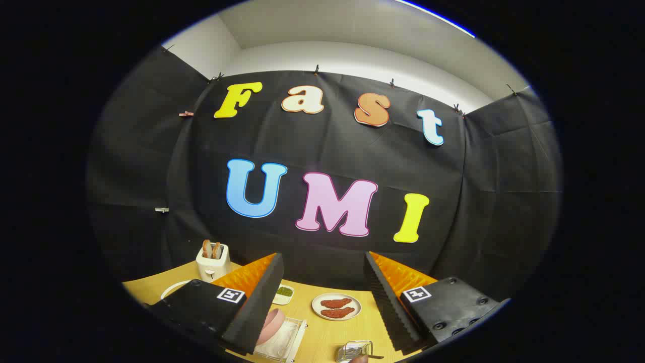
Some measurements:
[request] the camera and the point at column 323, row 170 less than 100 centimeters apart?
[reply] yep
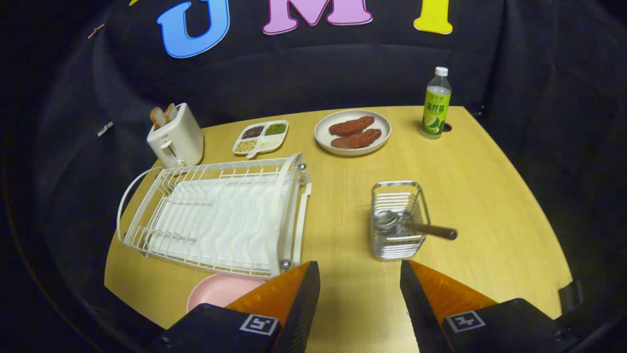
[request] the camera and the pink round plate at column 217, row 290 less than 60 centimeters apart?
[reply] yep
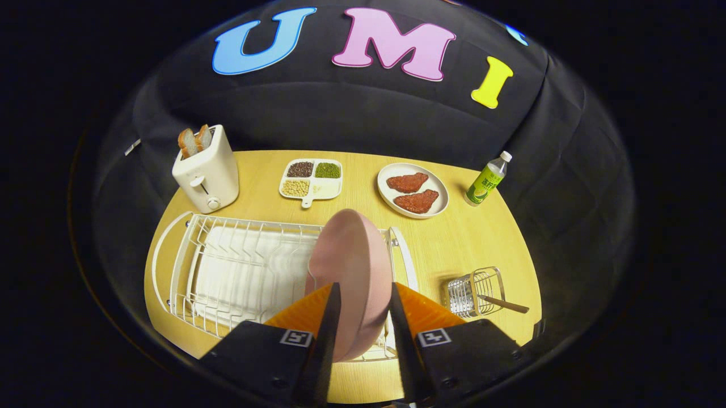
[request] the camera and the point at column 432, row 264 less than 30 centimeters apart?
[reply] nope
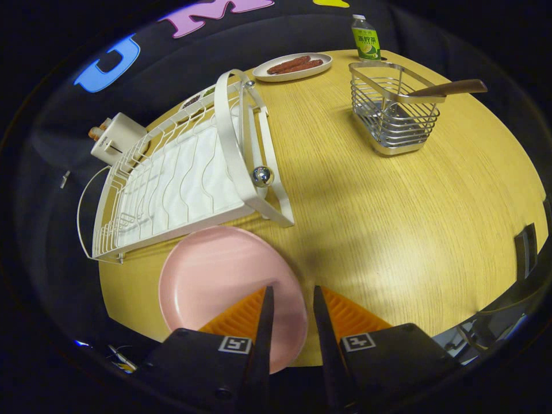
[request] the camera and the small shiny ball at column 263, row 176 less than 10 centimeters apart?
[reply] nope
